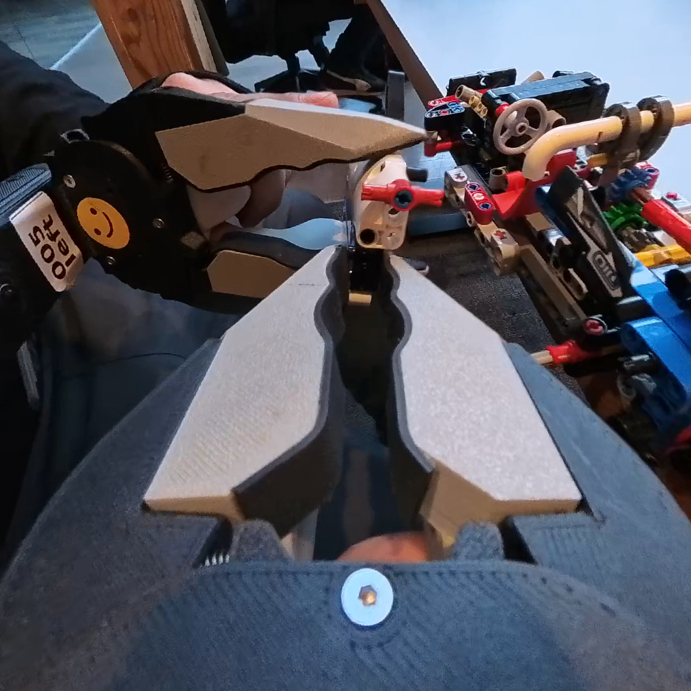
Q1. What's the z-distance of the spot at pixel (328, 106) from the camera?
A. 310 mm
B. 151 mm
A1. B

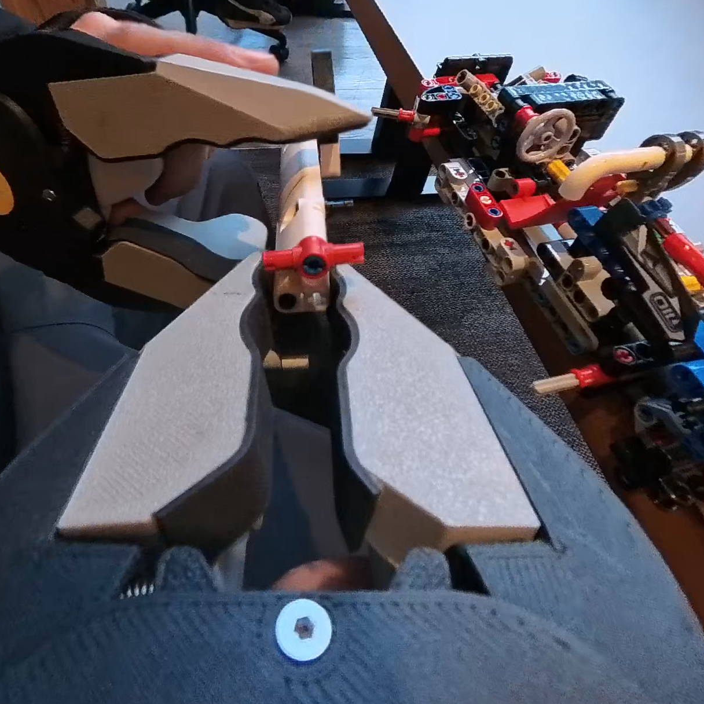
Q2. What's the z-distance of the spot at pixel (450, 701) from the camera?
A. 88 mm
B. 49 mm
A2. B

